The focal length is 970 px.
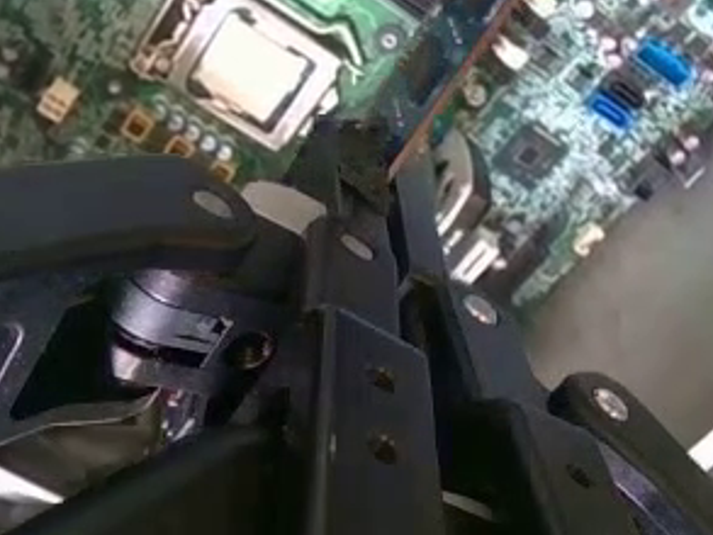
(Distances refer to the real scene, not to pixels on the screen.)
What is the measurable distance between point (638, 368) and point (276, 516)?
28.0 cm

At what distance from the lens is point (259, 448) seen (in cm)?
8.6

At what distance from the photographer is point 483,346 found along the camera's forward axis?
0.118 m

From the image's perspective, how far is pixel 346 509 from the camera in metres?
0.074

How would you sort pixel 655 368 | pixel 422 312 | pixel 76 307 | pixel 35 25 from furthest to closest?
pixel 35 25
pixel 655 368
pixel 422 312
pixel 76 307

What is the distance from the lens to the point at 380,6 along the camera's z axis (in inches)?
13.67

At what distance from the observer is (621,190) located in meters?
0.384

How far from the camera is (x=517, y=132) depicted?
1.219 ft

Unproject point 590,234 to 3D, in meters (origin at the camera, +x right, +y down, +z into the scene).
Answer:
(0.094, -0.014, 0.391)

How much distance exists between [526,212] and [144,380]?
0.302 m

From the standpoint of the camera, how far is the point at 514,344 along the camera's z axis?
0.124 meters

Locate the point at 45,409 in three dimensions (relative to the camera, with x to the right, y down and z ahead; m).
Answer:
(-0.032, 0.014, 0.097)

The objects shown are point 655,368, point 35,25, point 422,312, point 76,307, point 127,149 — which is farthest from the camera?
point 127,149

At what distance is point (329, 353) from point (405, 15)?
27.7 centimetres

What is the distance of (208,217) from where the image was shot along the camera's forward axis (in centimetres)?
10.6

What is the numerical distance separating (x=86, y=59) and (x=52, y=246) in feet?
0.956

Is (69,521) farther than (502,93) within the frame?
No

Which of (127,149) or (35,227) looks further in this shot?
(127,149)

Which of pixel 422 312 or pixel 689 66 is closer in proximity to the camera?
pixel 422 312

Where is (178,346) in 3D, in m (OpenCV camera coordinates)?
(-0.020, 0.009, 0.107)

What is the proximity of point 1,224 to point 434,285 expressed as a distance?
0.060 m

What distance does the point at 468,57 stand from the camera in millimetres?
146
